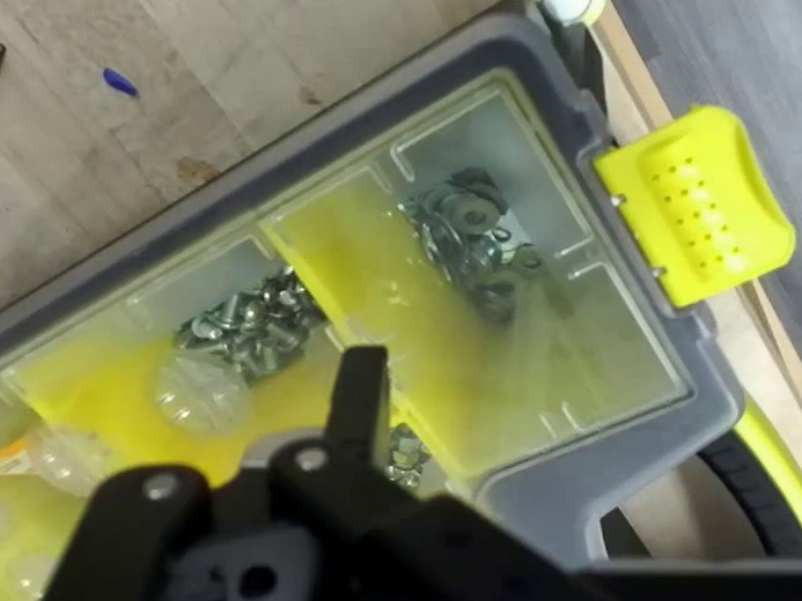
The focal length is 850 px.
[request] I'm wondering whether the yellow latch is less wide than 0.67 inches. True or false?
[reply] false
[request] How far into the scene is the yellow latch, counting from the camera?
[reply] It's about 8.3 inches away.
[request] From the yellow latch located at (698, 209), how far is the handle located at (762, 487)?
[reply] Approximately 5.3 inches.
